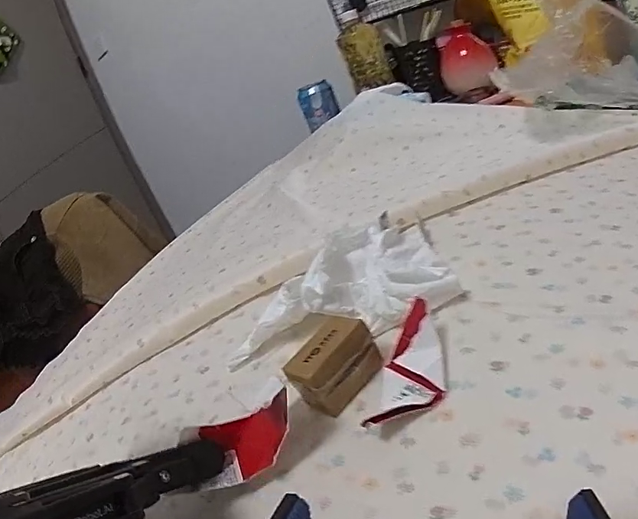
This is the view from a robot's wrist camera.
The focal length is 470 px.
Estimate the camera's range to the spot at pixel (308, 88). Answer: Around 81.2 cm
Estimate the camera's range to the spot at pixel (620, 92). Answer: Around 39.3 cm
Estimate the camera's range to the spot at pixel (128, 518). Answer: Around 14.2 cm
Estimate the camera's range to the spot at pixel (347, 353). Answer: Around 24.3 cm
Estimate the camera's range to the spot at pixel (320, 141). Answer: Around 67.0 cm
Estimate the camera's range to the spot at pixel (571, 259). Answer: Around 27.6 cm
